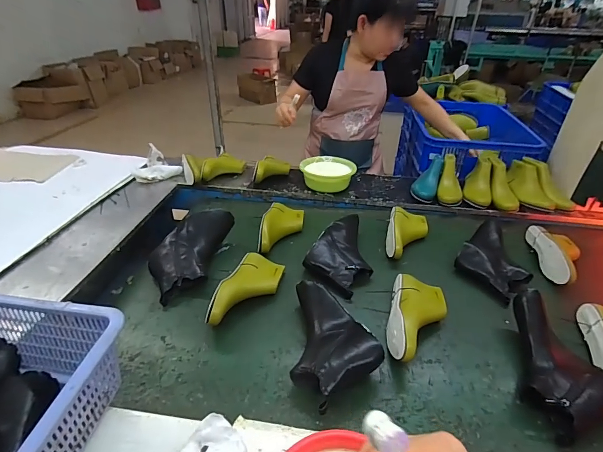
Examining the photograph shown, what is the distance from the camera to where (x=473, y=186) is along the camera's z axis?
3.735 ft

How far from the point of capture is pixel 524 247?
97.2 centimetres

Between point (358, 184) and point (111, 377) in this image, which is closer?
point (111, 377)

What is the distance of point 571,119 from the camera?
114.0 cm

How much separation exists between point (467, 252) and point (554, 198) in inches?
17.88

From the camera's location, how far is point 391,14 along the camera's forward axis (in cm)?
112.8

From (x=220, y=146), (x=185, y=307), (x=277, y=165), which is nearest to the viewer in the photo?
(x=185, y=307)

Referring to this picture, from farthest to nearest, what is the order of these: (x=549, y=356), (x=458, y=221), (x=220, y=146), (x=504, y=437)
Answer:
1. (x=220, y=146)
2. (x=458, y=221)
3. (x=549, y=356)
4. (x=504, y=437)

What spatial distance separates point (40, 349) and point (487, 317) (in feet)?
2.807

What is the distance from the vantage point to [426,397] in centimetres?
59.7

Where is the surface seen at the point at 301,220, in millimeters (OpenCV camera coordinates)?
(2, -16, 1040)

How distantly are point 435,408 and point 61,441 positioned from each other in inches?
21.63

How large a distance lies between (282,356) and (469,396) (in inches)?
13.60

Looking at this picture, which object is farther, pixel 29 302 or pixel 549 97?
pixel 549 97

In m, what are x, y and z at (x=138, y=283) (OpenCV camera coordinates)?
(-0.405, 0.143, 0.862)

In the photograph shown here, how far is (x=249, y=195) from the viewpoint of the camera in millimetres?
1189

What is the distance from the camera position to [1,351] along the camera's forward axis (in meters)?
0.546

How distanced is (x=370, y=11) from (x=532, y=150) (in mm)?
763

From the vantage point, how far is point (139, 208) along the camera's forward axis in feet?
3.536

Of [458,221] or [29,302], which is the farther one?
[458,221]

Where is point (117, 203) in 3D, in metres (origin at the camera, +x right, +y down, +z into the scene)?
(-0.577, -0.070, 1.087)

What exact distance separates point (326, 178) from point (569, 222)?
0.815 m

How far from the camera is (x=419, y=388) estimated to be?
61.1cm
